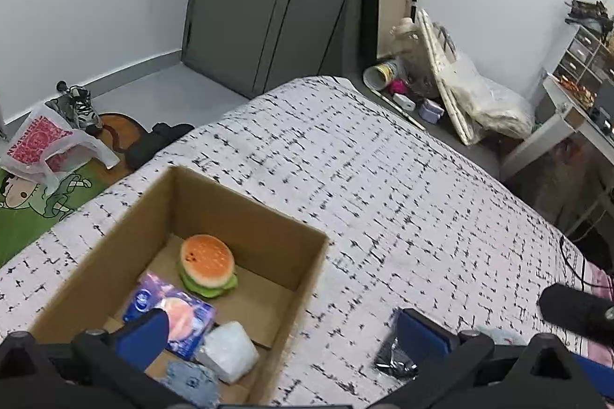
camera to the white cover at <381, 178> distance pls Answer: 19.9 in
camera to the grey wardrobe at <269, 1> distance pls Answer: 44.7 in
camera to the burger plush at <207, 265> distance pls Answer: 12.1 in
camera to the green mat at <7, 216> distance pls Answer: 30.8 in
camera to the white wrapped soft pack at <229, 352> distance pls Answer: 10.5 in
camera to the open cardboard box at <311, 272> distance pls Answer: 11.0 in
